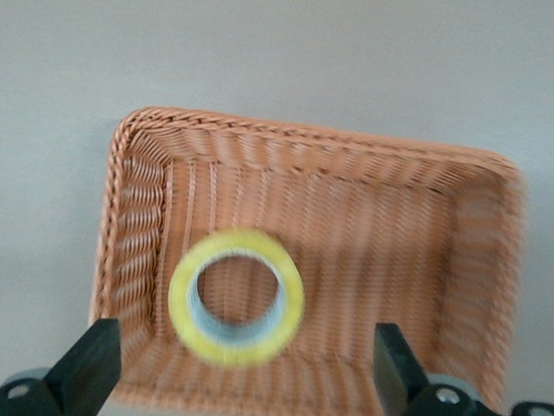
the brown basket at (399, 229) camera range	415 millimeters
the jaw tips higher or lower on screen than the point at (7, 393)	higher
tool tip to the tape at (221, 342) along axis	195 millimeters
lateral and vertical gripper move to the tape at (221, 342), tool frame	left: 36 millimeters and down: 91 millimeters
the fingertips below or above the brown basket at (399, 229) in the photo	below
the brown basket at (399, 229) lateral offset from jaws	right: 129 millimeters
